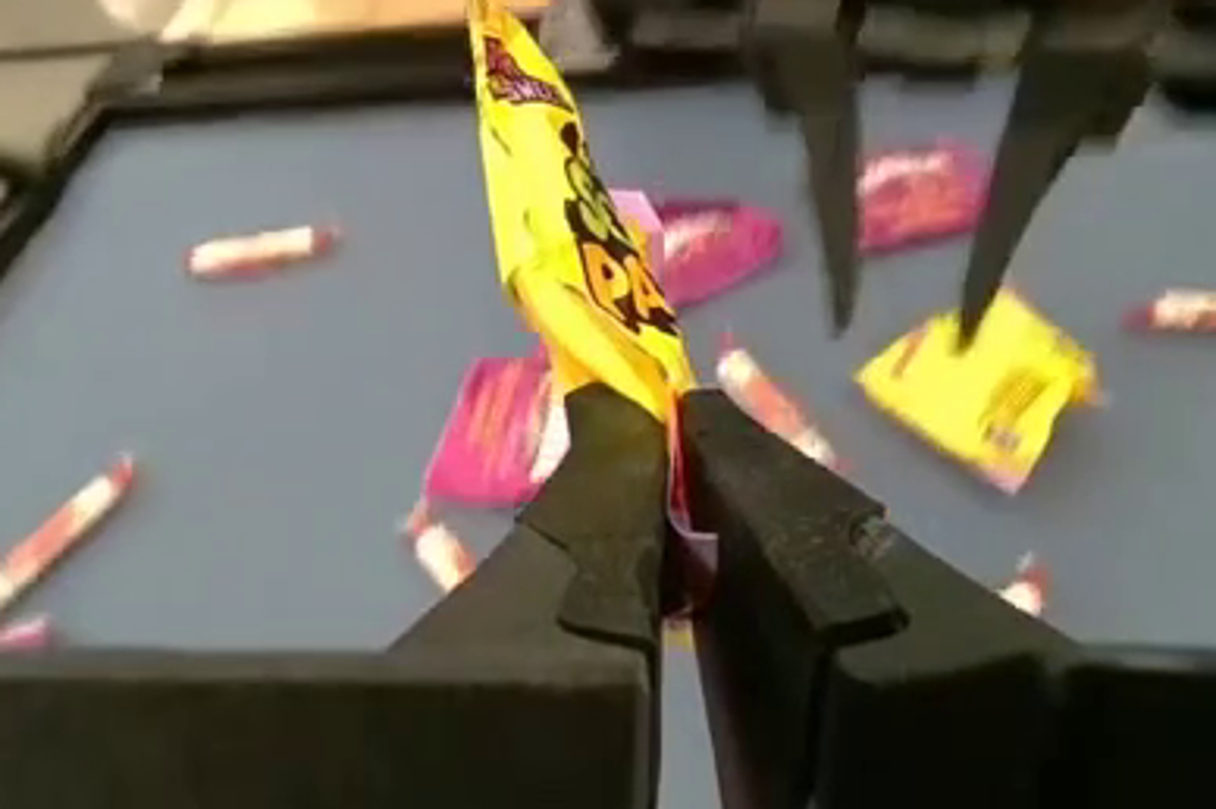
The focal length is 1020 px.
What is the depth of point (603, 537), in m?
0.072
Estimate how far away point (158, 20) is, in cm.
174.0
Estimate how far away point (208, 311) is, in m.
0.503
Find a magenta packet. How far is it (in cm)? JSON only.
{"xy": [916, 180], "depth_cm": 48.8}
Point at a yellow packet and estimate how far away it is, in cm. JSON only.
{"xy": [985, 396], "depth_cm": 37.2}
